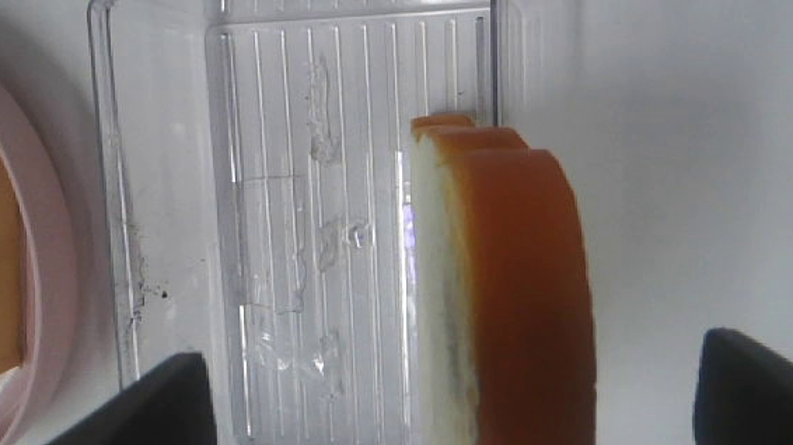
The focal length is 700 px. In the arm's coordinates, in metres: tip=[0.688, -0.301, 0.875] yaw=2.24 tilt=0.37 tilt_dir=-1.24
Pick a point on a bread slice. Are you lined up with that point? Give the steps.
Bread slice: pixel (503, 347)
Spot straight below the gripper: (453, 376)
Offset right in the picture ≈ 0.011 m
Offset up in the picture ≈ 0.013 m
Picture right, in the arm's axes = (cos(yaw), sin(yaw)) = (cos(2.24), sin(2.24)) = (-0.620, 0.784)
Picture up, in the arm's axes = (-sin(yaw), cos(yaw)) = (-0.784, -0.620)
Move = offset right · picture right + offset up · picture up = 0.011 · (-0.620, 0.784) + 0.013 · (-0.784, -0.620) = (-0.017, 0.001) m
Goal = tip + move = (0.688, -0.301) + (-0.017, 0.001) = (0.671, -0.300) m
Length of the move = √((-0.017)² + 0.001²) = 0.017 m
Lined up (within 0.02 m)? 0.017 < 0.02, so yes
